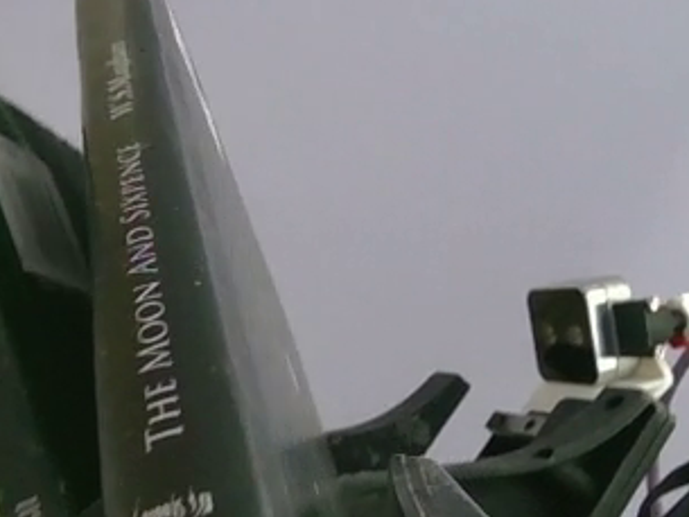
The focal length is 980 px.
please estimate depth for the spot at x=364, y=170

31.0 inches

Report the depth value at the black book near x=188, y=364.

3.9 inches

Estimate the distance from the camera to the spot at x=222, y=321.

4.3 inches

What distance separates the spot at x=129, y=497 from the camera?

3.4 inches

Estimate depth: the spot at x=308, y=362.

30.3 inches

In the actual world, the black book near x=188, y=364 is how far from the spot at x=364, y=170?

27.3 inches

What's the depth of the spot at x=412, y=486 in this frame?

4.9 inches

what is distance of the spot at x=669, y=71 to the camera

30.8 inches

